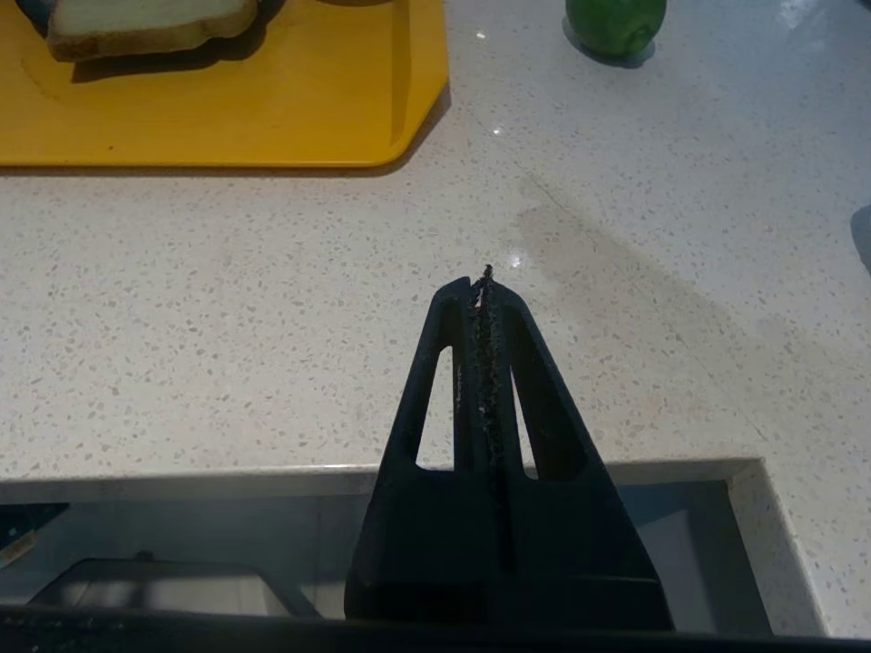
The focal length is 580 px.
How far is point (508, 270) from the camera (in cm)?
33.2
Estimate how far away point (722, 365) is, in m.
0.306
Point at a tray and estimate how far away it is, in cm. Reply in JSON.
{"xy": [309, 93], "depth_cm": 40.5}
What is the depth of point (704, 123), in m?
0.405
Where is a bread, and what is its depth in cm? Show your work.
Pixel: (100, 28)
Opposite edges: (48, 30), (243, 30)
Size in pixels = 243 - 48 = 195 px
Actual size ≈ 12.6 cm
Distance from the camera = focal length · actual size / size in pixels = 580 · 12.6 / 195 = 37.5 cm
